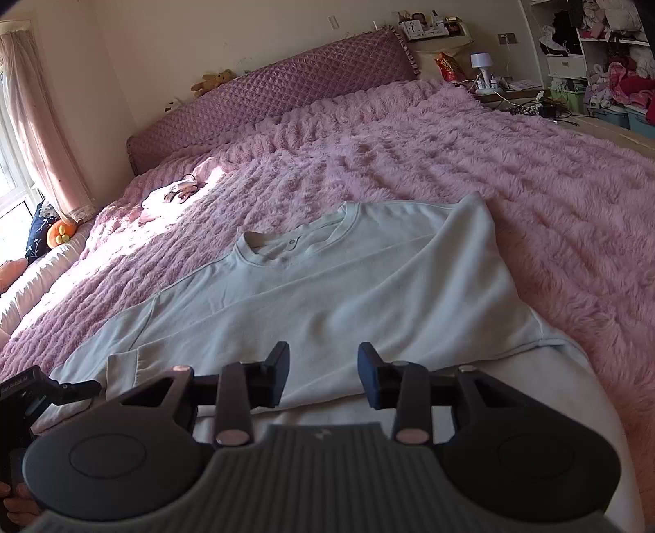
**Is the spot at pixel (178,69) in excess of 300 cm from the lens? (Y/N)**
N

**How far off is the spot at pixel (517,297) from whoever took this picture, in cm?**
20.2 cm

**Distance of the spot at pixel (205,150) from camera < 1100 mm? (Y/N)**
N

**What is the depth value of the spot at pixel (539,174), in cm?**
34.0 cm

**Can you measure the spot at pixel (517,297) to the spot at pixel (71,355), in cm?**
62.8 cm

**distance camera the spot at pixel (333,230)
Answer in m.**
0.412 m

